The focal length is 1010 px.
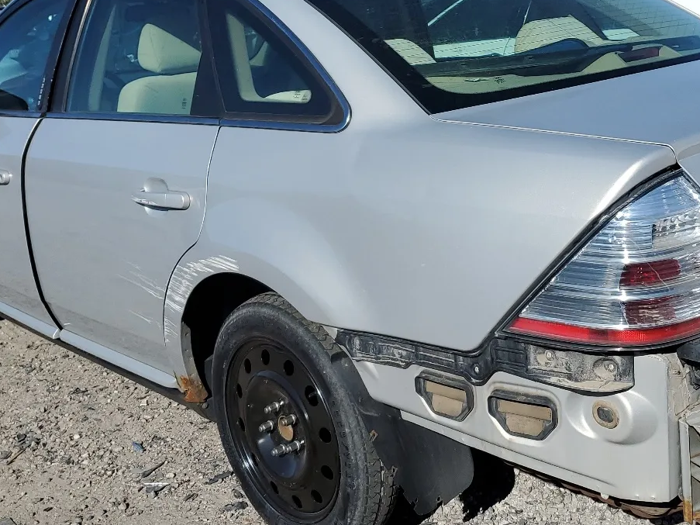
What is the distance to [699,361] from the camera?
2.04 meters

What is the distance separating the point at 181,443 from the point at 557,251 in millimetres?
2274

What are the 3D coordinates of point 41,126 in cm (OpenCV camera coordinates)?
(-114, -51, 387)

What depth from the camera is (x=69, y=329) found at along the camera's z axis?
4.04 meters

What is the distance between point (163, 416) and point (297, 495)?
1343 mm

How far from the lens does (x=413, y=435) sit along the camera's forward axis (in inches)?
104

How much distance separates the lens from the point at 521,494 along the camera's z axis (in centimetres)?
329

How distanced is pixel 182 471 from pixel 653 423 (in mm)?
2116

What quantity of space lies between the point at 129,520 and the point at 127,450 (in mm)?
564

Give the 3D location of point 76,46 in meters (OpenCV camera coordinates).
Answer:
(-1.00, -0.80, 3.82)

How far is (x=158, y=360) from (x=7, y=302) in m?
1.31

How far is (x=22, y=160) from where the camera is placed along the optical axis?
3892mm

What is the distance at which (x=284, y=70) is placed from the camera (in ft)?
9.35

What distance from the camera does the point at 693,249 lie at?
2.07 m

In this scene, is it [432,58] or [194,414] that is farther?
[194,414]

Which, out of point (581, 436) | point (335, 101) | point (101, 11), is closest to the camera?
point (581, 436)

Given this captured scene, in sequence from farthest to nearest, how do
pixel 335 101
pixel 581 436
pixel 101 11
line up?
pixel 101 11 > pixel 335 101 > pixel 581 436

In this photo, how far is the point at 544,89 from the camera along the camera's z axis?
2601 mm

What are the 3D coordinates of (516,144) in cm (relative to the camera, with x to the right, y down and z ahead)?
(37, -26, 224)

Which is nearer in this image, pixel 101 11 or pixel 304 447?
pixel 304 447

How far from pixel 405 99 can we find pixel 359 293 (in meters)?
0.50

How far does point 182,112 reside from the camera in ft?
10.5
